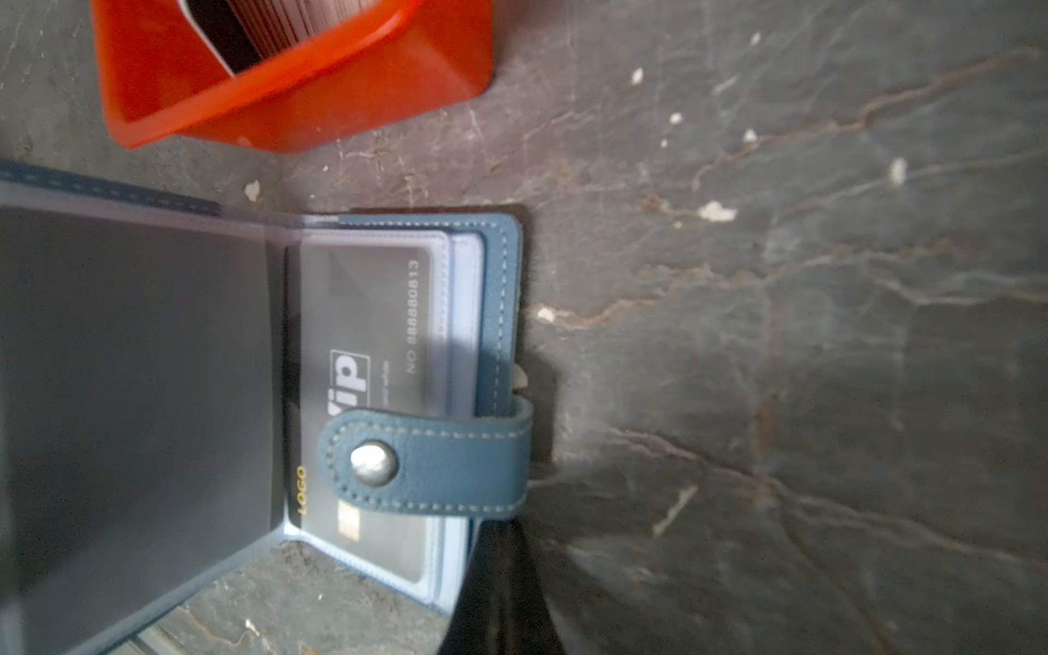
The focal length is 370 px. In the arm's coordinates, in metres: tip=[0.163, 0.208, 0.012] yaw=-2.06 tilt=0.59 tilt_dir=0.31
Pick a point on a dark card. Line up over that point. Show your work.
Dark card: at (362, 385)
Going straight down, the gripper lands at: (504, 527)
Gap right in the picture ~ -0.040 m
Gap up in the picture ~ 0.034 m
Picture right, in the arm's axes = (cos(yaw), sin(yaw)) = (cos(-2.06), sin(-2.06)) = (-0.470, -0.883)
Picture up, in the arm's axes = (-sin(yaw), cos(yaw)) = (0.883, -0.470)
Move = gap right * picture right + gap up * picture up = -0.040 * (-0.470, -0.883) + 0.034 * (0.883, -0.470) = (0.049, 0.019) m
Target = tip + move = (0.163, 0.208) + (0.049, 0.019) = (0.212, 0.227) m
Distance to move = sqrt(0.049**2 + 0.019**2) = 0.053 m
Lined up before the move (within 0.02 m)? 0.053 >= 0.02, so no
